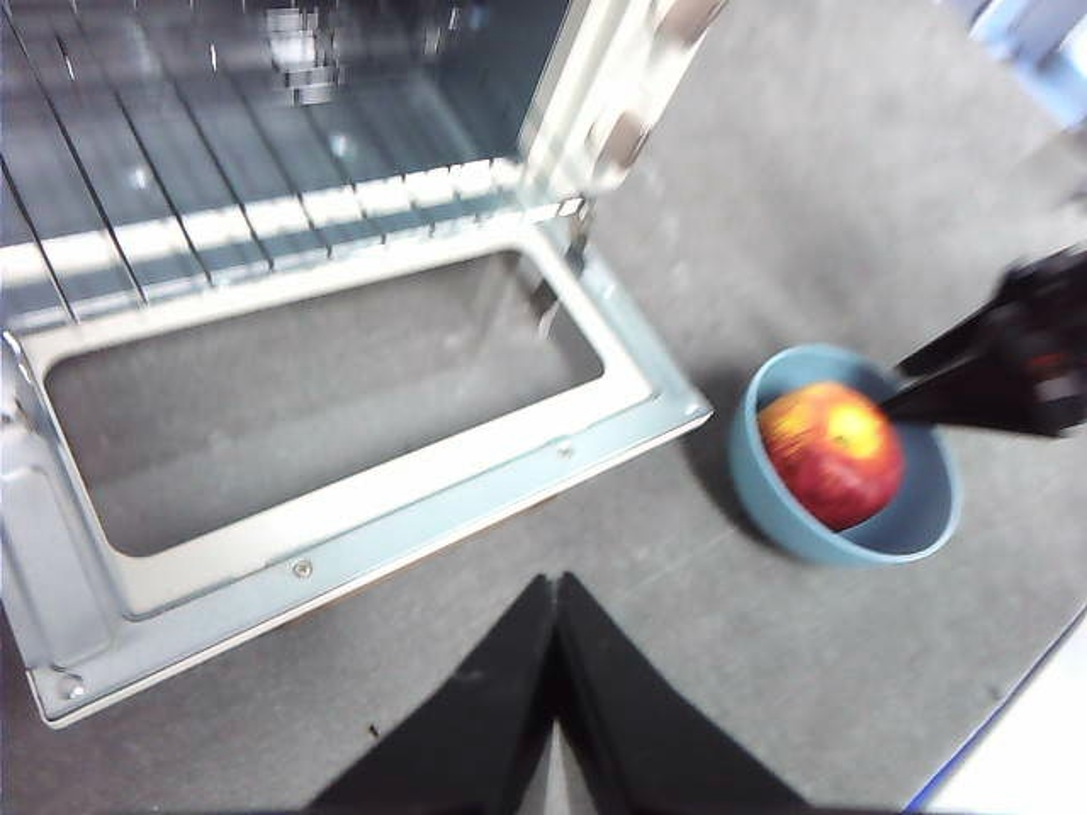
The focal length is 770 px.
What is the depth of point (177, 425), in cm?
33.5
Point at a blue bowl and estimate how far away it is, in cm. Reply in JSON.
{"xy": [911, 527], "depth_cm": 40.2}
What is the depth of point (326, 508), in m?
0.296
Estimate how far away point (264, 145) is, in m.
0.398
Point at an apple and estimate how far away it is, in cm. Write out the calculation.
Position in the image: (833, 445)
Endpoints: (795, 390), (876, 512)
Size in the image = √((876 - 795)² + (512 - 390)²) = 146 px
Actual size ≈ 7.2 cm
Depth = focal length · actual size / size in the image = 770 · 7.2 / 146 = 38.0 cm
